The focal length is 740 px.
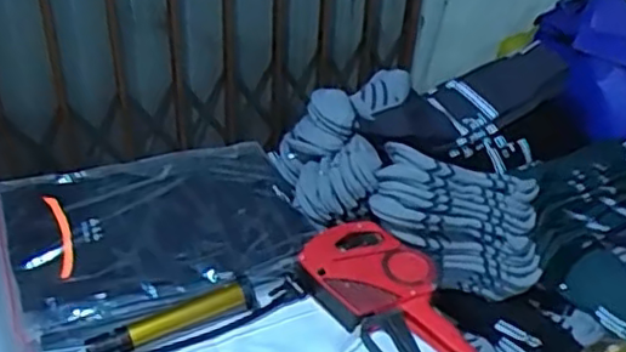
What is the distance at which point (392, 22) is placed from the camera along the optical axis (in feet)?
7.795

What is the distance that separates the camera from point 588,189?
1.047 m

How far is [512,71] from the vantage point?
1.283m

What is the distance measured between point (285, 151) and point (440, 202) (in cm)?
23.5

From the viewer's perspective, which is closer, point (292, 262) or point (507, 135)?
point (292, 262)

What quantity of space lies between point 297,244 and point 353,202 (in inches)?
3.77

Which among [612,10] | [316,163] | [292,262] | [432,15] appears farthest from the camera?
[432,15]

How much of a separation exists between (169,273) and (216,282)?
0.182 feet

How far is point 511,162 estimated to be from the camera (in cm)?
114.8

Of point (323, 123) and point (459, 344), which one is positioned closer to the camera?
point (459, 344)

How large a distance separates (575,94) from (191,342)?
0.890m

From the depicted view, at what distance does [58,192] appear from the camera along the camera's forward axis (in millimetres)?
982

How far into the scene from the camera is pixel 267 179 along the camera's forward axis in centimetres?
99.9

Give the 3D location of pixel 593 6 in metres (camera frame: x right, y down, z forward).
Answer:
(0.494, -0.298, 1.328)

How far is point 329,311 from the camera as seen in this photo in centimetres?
86.6

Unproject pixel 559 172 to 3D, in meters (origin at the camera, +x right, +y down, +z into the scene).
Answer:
(0.336, -0.004, 1.027)

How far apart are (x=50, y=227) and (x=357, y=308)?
412mm

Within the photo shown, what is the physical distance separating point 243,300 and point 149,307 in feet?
0.343

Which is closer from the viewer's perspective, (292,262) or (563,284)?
(292,262)

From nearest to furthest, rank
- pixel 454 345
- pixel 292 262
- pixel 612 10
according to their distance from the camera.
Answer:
1. pixel 454 345
2. pixel 292 262
3. pixel 612 10

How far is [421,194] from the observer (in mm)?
882

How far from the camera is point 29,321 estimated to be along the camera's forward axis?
2.617ft

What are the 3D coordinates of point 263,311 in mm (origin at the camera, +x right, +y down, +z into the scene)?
(-57, 156, 856)
